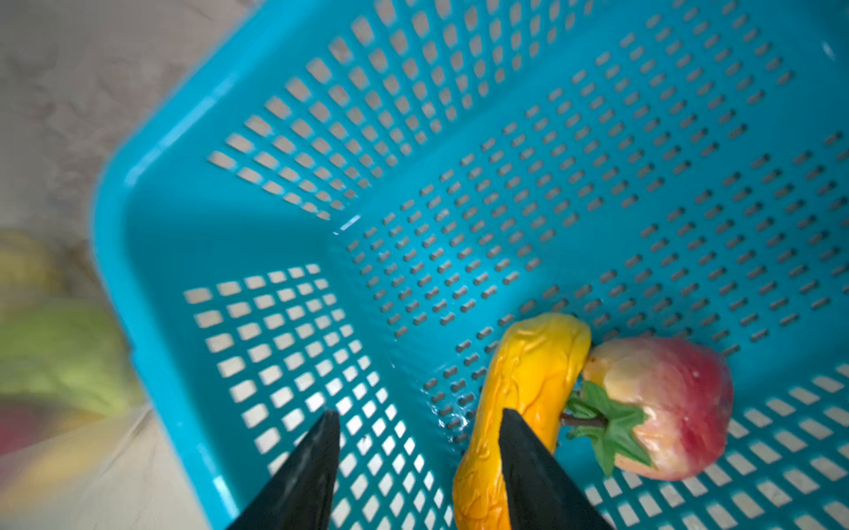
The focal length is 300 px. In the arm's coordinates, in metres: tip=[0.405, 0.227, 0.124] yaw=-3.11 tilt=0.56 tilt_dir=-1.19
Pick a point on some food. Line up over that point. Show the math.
Food: pixel (659, 383)
Going straight down, the gripper lands at: (449, 354)
Gap right in the picture: about 0.097 m
Gap up in the picture: about 0.001 m
Picture right, in the arm's axes = (cos(yaw), sin(yaw)) = (cos(-3.11), sin(-3.11)) = (-1.000, -0.032)
Picture up, in the arm's axes = (-sin(yaw), cos(yaw)) = (0.032, -1.000)
Move = gap right * picture right + gap up * picture up = 0.097 * (-1.000, -0.032) + 0.001 * (0.032, -1.000) = (-0.097, -0.004) m
Target = tip + move = (0.405, 0.227) + (-0.097, -0.004) = (0.308, 0.223) m
Distance to move = sqrt((-0.097)^2 + (-0.004)^2) = 0.097 m
Lined up already (within 0.02 m)? 0.097 >= 0.02, so no
